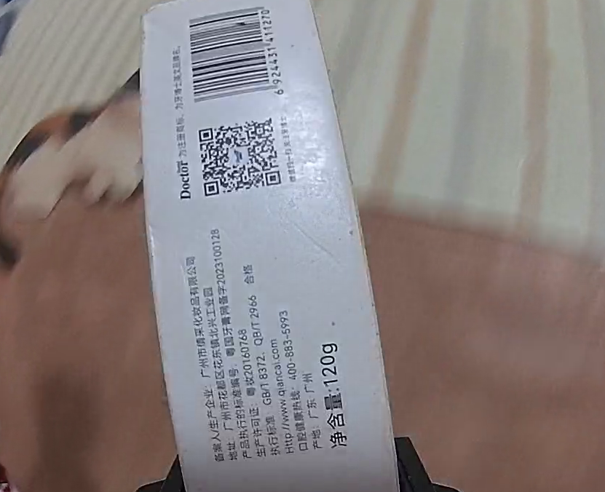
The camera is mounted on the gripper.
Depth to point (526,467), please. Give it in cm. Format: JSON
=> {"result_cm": 18.1}
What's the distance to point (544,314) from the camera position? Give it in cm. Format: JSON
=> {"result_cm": 20.6}
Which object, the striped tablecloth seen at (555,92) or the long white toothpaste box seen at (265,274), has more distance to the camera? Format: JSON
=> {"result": "striped tablecloth"}
